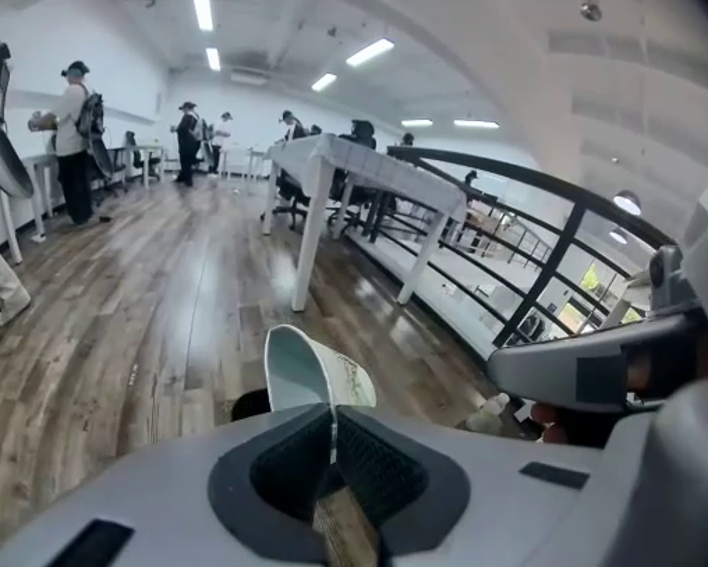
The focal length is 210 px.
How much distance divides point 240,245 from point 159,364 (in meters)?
1.085

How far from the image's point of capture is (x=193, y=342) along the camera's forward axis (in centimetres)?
63.8

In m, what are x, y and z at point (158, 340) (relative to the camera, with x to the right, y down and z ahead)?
(-0.729, 0.203, 0.575)

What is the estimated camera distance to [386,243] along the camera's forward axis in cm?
214.8

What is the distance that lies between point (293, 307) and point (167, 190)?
3445 millimetres

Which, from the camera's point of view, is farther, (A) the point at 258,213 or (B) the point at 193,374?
(A) the point at 258,213

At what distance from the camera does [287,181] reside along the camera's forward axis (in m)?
1.971

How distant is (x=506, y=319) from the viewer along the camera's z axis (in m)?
1.022

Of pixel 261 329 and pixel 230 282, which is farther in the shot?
pixel 230 282

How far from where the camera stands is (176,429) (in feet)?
1.231

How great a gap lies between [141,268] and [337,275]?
1.244 meters

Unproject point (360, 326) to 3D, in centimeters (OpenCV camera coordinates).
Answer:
(3.3, 21.4, 103.0)

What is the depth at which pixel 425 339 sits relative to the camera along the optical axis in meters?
1.102

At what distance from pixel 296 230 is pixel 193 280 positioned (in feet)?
4.097

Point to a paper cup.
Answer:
[317, 367]

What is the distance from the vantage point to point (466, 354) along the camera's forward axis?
1083 mm

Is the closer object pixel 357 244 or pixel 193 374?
pixel 193 374

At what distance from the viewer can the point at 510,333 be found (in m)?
0.991
